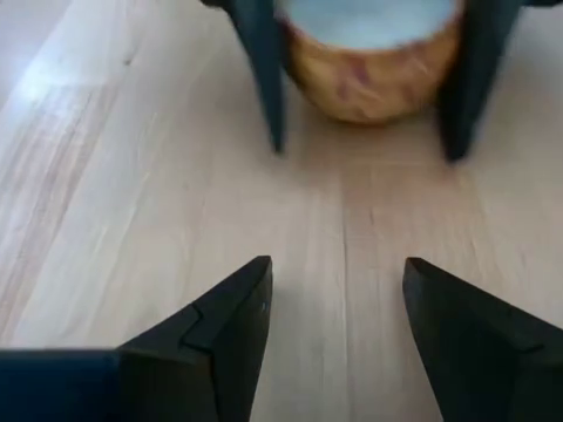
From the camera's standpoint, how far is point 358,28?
0.369 ft

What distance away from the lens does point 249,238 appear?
12.3 cm

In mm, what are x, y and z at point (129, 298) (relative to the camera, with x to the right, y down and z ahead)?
(-44, 26, 116)

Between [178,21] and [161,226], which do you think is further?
[178,21]

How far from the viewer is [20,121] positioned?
0.161 m

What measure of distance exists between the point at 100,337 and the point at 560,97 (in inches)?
7.35

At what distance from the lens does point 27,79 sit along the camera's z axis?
17.6 cm

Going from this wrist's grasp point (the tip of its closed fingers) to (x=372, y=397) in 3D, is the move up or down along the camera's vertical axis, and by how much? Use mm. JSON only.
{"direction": "down", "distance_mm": 29}

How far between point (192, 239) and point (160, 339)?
63 millimetres

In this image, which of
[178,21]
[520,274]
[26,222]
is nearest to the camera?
[520,274]

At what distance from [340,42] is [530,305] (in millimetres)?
94

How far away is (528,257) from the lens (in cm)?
11.2

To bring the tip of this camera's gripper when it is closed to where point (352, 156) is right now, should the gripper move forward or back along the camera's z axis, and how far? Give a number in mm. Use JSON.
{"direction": "forward", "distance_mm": 30}

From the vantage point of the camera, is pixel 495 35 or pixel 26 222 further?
pixel 26 222

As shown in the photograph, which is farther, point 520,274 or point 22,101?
point 22,101

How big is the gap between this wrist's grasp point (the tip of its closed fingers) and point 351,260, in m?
0.010

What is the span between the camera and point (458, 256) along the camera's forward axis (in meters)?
0.114

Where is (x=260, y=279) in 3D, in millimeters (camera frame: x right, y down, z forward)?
(-5, 16, 89)

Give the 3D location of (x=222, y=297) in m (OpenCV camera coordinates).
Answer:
(-0.012, 0.018, 0.079)

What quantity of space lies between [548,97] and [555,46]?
37mm

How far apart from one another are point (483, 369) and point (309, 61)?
0.095 metres

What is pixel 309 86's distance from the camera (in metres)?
0.125

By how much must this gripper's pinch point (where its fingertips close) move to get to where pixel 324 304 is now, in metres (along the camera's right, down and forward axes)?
(-0.006, 0.008, 0.002)

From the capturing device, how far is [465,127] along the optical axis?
0.121 m

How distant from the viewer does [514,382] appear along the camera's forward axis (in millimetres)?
58

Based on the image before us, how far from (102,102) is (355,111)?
0.107 metres

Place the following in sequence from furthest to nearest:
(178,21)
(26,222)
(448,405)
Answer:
(178,21) > (26,222) > (448,405)
